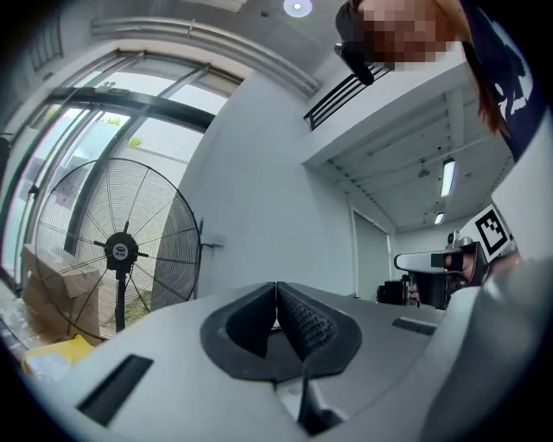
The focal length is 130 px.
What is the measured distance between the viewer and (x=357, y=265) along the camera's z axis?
2.107 meters

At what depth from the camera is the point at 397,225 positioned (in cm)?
461.1

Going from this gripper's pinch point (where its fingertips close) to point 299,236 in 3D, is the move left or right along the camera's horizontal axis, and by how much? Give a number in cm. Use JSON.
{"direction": "right", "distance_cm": 25.6}

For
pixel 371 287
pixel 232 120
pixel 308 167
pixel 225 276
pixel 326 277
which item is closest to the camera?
pixel 225 276

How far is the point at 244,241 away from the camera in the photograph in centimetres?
104.8

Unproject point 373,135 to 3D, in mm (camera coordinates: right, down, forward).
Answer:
(1410, -1195, 1432)

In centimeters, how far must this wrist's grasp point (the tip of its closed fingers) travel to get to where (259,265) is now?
103.3

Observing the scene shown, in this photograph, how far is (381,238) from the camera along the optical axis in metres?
3.966

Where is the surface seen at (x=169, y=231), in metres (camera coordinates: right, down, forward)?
(-0.683, 0.089, 0.711)

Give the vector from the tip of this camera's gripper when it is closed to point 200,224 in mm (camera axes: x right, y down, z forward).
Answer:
(-539, -5, 738)

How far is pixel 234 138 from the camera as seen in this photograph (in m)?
1.226

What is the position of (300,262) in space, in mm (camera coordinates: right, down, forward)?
(265, 482, 1348)

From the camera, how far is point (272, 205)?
130.2 cm

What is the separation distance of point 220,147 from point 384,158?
251.3cm

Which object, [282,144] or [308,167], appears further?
[308,167]

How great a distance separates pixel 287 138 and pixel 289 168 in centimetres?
56.9

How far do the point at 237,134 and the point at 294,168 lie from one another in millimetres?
814

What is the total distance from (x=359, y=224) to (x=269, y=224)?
2.649 metres

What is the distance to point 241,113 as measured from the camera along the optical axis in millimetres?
1378

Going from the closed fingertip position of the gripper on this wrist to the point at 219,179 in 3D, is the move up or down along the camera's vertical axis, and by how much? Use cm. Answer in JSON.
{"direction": "up", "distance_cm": 37.8}

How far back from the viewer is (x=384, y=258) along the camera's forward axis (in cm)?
382.1

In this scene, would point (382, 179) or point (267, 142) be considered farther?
point (382, 179)

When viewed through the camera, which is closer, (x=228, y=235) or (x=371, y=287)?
(x=228, y=235)

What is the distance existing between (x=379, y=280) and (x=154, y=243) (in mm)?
5183

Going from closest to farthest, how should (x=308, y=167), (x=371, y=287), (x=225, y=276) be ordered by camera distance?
(x=225, y=276)
(x=308, y=167)
(x=371, y=287)

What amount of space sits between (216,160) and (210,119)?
36.52 inches

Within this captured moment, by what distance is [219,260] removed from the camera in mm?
896
